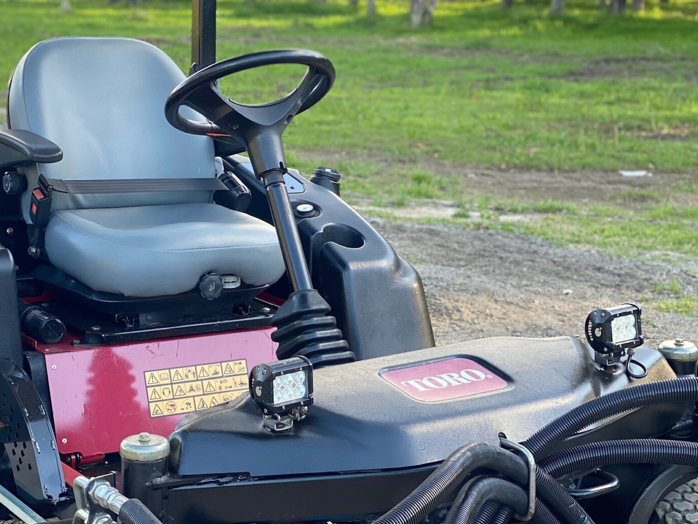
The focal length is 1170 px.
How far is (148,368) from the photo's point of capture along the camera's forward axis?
2947 millimetres

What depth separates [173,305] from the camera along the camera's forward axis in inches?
121

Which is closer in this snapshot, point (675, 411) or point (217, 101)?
point (675, 411)

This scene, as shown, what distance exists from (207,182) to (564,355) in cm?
146

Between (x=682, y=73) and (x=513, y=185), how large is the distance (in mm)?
9070

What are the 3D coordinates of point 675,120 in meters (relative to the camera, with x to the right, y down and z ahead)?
(3.58, -1.55, 13.07)

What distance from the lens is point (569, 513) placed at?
6.87 feet

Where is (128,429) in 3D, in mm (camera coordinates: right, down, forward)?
(-547, 415, 2877)

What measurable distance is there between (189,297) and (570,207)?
6037 mm

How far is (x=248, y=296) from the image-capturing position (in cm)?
315

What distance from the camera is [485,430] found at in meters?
2.14

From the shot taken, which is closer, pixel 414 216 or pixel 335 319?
pixel 335 319

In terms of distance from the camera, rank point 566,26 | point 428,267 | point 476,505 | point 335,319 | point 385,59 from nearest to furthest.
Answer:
1. point 476,505
2. point 335,319
3. point 428,267
4. point 385,59
5. point 566,26

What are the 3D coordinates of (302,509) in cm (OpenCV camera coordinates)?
(-8, 44, 207)

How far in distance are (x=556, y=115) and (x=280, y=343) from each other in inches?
442

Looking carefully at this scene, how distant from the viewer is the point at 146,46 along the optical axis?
3.57 metres

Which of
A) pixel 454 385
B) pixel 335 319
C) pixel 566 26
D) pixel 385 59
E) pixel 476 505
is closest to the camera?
pixel 476 505

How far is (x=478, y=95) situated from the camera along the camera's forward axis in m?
15.2

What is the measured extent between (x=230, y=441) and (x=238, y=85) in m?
13.0

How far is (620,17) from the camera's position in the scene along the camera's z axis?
30335 mm

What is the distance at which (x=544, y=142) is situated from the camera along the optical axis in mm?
11679

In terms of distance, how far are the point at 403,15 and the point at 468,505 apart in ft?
99.2
